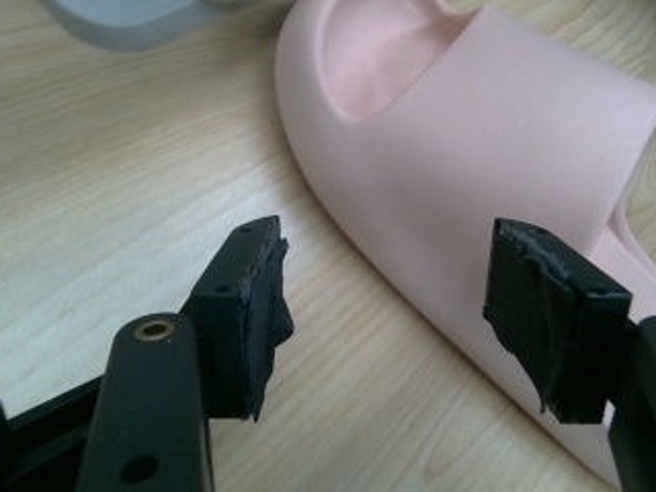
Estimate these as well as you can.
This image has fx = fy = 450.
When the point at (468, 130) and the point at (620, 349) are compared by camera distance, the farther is the point at (468, 130).
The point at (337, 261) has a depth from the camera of 17.1 centimeters.
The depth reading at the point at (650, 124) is 12.8 centimeters.
